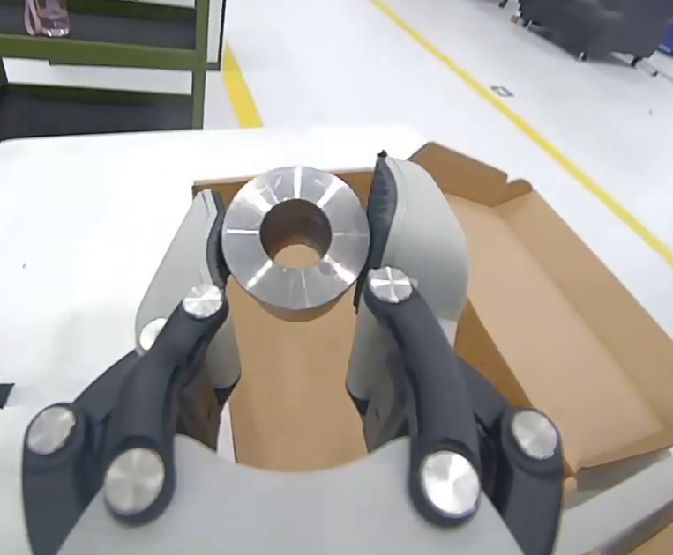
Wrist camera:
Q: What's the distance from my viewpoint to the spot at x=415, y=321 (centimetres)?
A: 8.6 cm
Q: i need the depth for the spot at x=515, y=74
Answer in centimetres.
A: 230.4 cm
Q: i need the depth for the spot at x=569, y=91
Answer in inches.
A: 90.3 in
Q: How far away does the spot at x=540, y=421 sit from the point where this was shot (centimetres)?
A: 7.8 cm
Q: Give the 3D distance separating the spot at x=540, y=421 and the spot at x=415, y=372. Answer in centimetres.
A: 2.2 cm
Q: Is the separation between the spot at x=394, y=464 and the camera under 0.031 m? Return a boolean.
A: false
